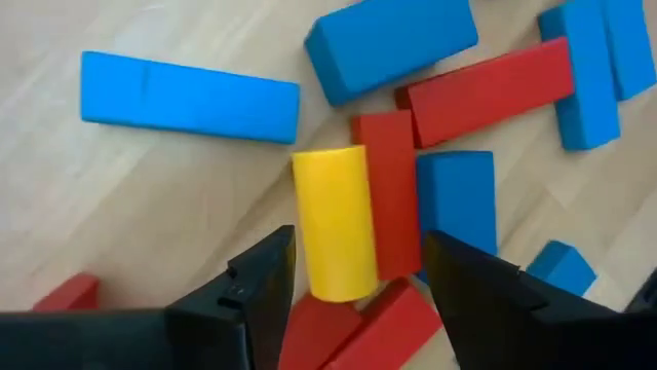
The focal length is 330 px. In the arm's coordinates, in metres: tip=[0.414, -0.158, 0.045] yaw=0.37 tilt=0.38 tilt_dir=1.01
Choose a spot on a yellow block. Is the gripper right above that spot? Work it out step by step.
Yellow block: at (334, 220)
Where the gripper would land: (342, 232)
Gap right in the picture ≈ -0.003 m
Gap up in the picture ≈ 0.006 m
Picture right, in the arm's axes = (cos(yaw), sin(yaw)) = (cos(0.37), sin(0.37)) = (0.932, 0.362)
Picture up, in the arm's axes = (-sin(yaw), cos(yaw)) = (-0.362, 0.932)
Move = gap right * picture right + gap up * picture up = -0.003 * (0.932, 0.362) + 0.006 * (-0.362, 0.932) = (-0.005, 0.005) m
New position = tip + move = (0.414, -0.158) + (-0.005, 0.005) = (0.409, -0.153) m
Distance to move = sqrt((-0.005)^2 + 0.005^2) = 0.007 m
Lined up (within 0.02 m)? 0.007 < 0.02, so yes
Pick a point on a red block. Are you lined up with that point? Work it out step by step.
Red block: at (392, 185)
Where the gripper would land: (342, 232)
Gap right in the picture ≈ 0.027 m
Gap up in the picture ≈ 0.016 m
Picture right, in the arm's axes = (cos(yaw), sin(yaw)) = (cos(0.37), sin(0.37)) = (0.932, 0.362)
Picture up, in the arm's axes = (-sin(yaw), cos(yaw)) = (-0.362, 0.932)
Move = gap right * picture right + gap up * picture up = 0.027 * (0.932, 0.362) + 0.016 * (-0.362, 0.932) = (0.019, 0.025) m
New position = tip + move = (0.414, -0.158) + (0.019, 0.025) = (0.433, -0.133) m
Distance to move = sqrt(0.019^2 + 0.025^2) = 0.031 m
Lined up (within 0.02 m)? 0.031 >= 0.02, so no
